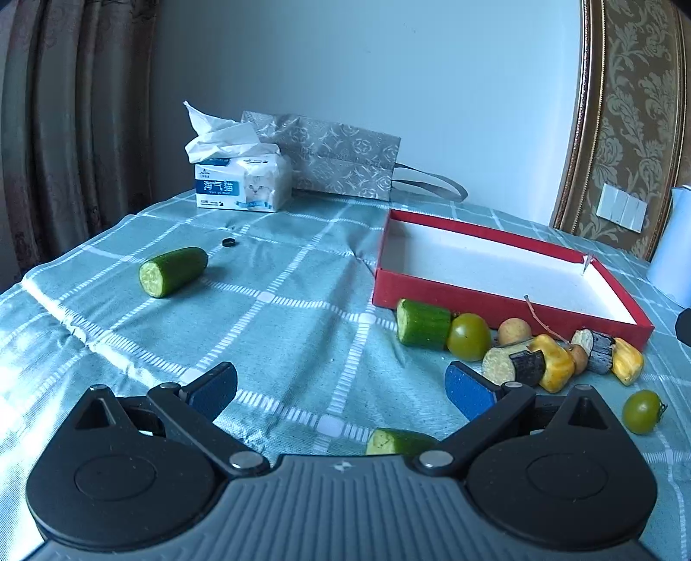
depth at the tissue pack located at (240, 181)	43 cm
camera range to the green tomato located at (469, 337)	21 cm
the grey patterned bag located at (341, 158) z distance from camera	53 cm
measured depth of the small brown fruit located at (514, 331)	22 cm
point (597, 125) vs point (520, 108) closest	Point (597, 125)
